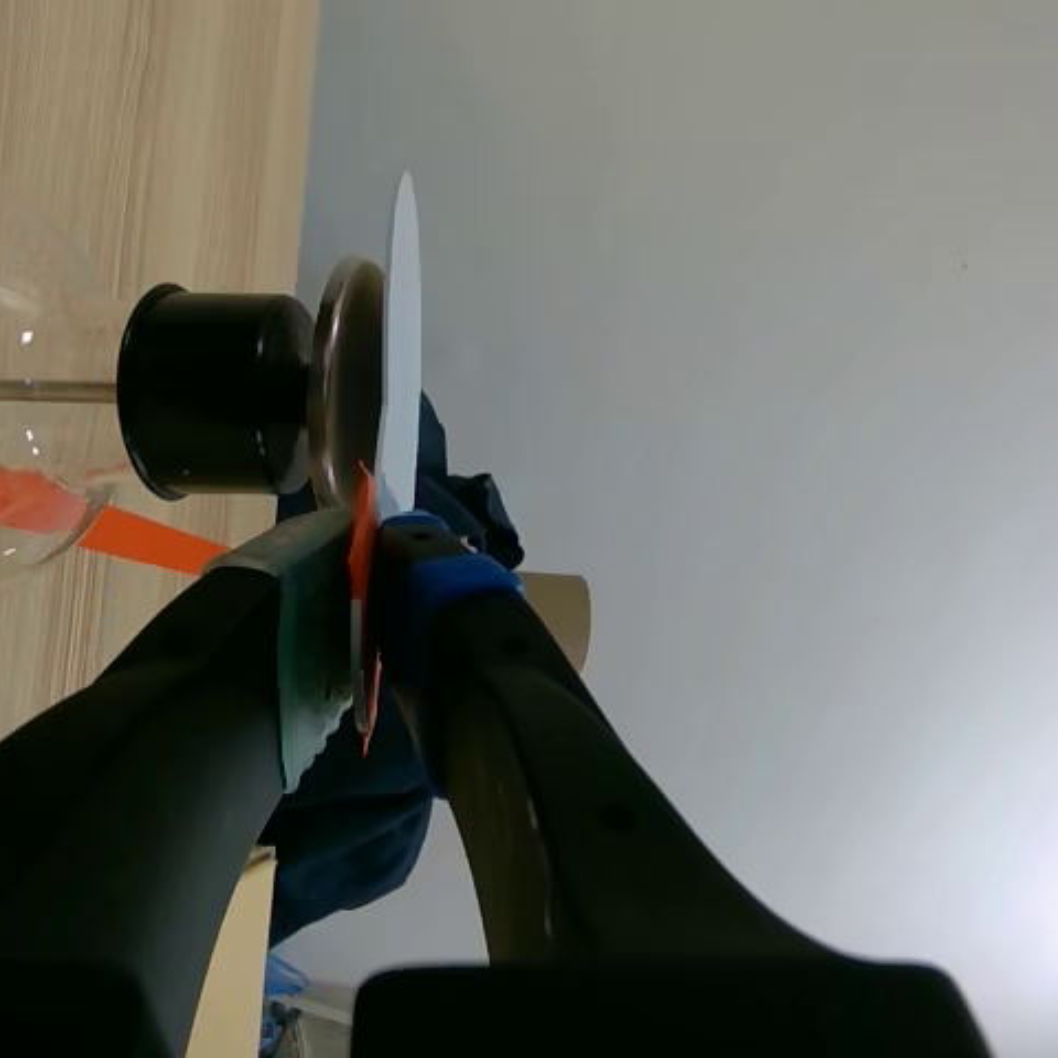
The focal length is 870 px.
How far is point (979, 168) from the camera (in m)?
0.866
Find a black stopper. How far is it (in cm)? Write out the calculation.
Location: (210, 373)
Opposite edges: (210, 491), (216, 293)
Size in the image = √((216 - 210)² + (491 - 293)²) = 198 px
Physical size ≈ 3.4 cm
Depth = focal length · physical size / size in the image = 870 · 3.4 / 198 = 14.9 cm
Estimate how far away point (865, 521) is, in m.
1.078
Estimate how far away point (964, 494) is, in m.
1.041
